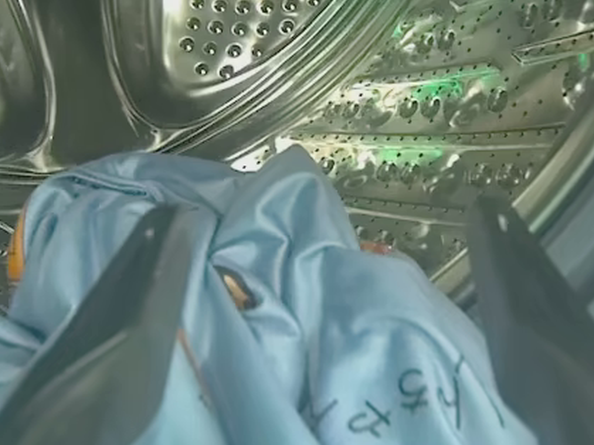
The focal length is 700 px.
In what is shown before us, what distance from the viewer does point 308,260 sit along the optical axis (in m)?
0.164

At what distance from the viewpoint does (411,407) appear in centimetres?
14.3

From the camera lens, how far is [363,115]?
0.375m

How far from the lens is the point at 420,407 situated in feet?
0.470

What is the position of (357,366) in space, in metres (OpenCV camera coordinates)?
(0.013, 0.029, 0.148)

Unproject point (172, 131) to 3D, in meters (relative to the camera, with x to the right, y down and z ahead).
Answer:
(-0.073, -0.053, 0.408)

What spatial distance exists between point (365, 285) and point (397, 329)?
0.043 ft

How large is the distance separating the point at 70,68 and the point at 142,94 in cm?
4.2

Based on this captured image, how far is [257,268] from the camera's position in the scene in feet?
0.539

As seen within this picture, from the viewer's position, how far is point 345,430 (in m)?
0.143

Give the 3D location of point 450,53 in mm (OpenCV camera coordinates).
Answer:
(77, -84, 336)

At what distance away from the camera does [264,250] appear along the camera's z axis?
16.7cm

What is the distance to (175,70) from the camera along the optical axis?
394mm

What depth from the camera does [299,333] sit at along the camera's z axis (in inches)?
6.00
